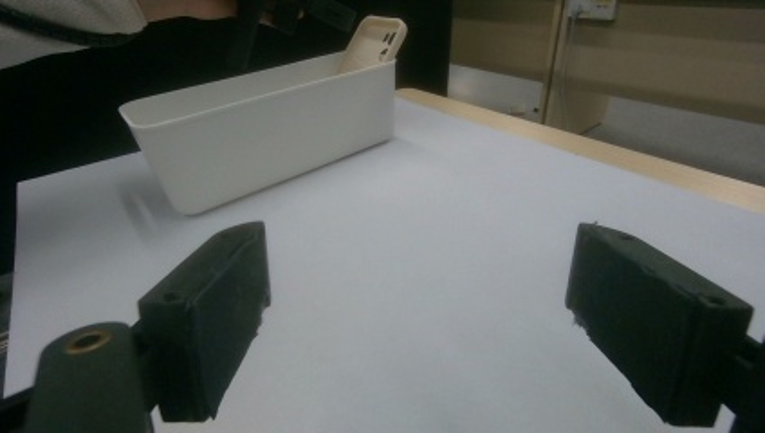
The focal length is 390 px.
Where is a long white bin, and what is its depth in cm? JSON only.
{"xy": [231, 134], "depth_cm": 35.9}
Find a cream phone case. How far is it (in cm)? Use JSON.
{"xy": [381, 31], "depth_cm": 46.1}
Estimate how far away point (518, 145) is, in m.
0.449
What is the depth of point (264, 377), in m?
0.227
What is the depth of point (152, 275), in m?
0.308
